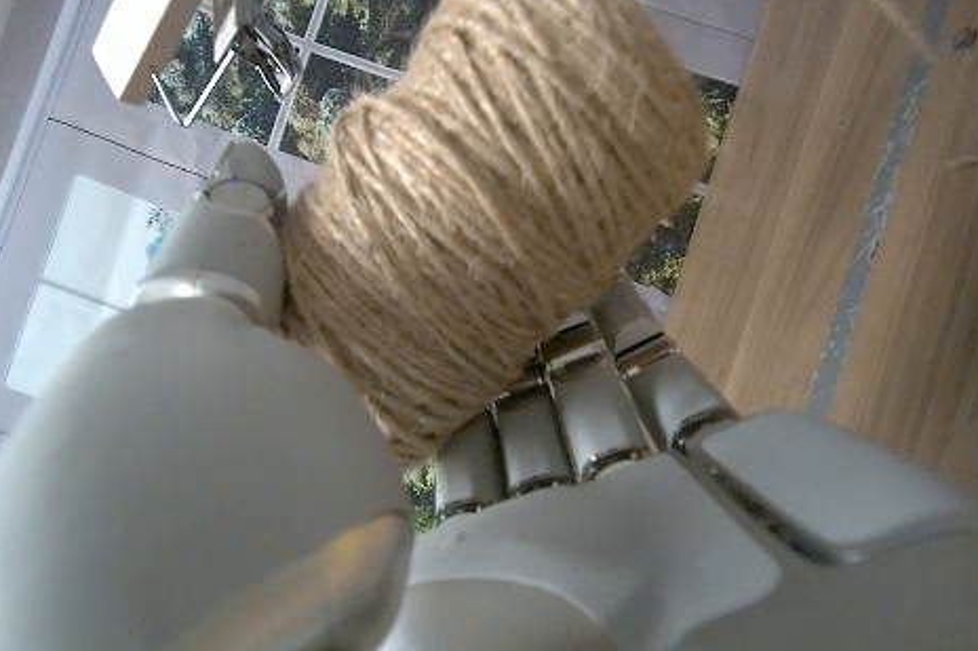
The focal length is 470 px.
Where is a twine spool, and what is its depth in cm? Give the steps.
Position in the image: (511, 169)
Edges: (376, 98), (597, 296)
Span in pixels = √((597 - 376)² + (296 - 98)²) = 297 px
Actual span ≈ 5.7 cm
Depth = focal length · actual span / span in pixels = 470 · 5.7 / 297 = 9.0 cm
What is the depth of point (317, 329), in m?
0.093
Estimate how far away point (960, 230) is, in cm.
20.9
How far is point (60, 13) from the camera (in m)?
0.544
